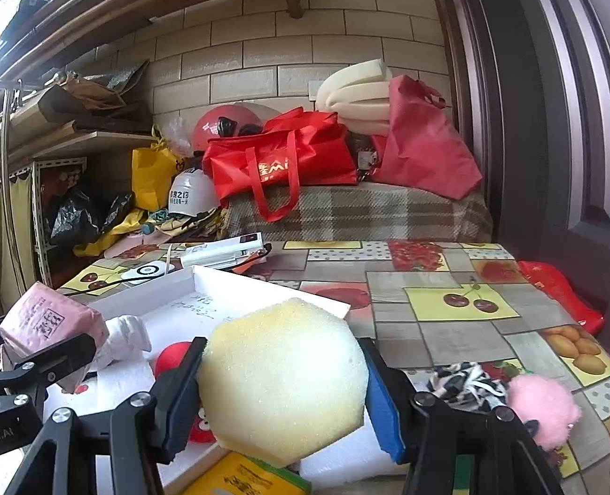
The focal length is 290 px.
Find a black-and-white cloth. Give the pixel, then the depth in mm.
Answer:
(466,384), 175 mm

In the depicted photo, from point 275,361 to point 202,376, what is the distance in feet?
0.087

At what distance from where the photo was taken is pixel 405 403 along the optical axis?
71 mm

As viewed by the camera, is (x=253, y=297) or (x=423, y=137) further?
(x=423, y=137)

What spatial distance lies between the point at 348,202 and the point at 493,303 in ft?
1.500

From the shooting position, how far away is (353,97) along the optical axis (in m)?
0.733

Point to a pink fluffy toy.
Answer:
(542, 407)

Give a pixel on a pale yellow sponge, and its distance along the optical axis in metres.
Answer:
(283, 379), 0.090 metres

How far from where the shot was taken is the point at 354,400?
87mm

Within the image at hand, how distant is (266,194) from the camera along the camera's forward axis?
0.736 m

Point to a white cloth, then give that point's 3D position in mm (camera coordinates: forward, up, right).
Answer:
[128,332], at (219, -76, -159)

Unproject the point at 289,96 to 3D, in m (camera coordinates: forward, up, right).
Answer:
(0.989, 0.573, -0.050)

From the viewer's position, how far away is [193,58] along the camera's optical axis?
0.962 meters

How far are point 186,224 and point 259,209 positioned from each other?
0.817 feet

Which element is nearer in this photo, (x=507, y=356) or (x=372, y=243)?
(x=507, y=356)

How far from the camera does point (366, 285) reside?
17.08 inches

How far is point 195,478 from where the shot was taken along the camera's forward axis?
0.108 meters

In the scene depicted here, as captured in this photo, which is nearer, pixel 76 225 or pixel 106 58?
pixel 76 225

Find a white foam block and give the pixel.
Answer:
(351,459)

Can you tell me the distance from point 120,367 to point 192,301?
18.0 cm

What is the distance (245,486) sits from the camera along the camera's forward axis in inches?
4.32

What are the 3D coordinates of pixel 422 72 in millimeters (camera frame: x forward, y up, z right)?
(911, 687, 468)
